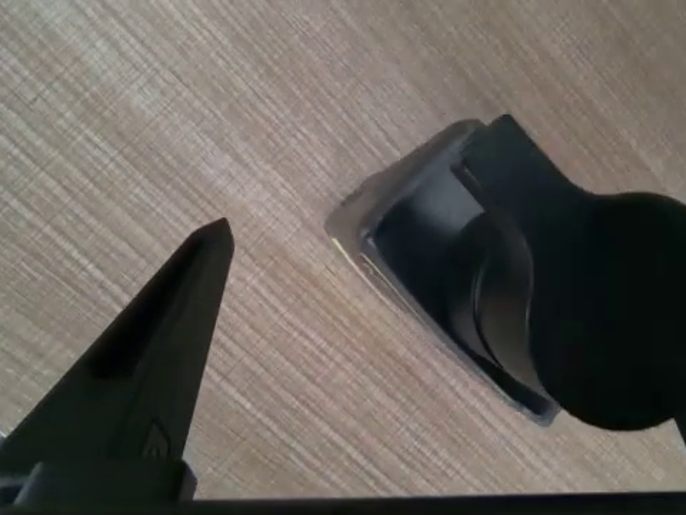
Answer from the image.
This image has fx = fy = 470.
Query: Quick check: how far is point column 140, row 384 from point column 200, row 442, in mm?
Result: 129 mm
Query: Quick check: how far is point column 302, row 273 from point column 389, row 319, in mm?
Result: 42 mm
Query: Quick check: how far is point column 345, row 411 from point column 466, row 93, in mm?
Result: 145 mm
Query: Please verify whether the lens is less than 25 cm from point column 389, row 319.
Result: yes
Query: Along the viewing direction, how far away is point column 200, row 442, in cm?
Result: 19.1 cm
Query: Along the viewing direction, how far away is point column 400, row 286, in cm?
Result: 9.1 cm
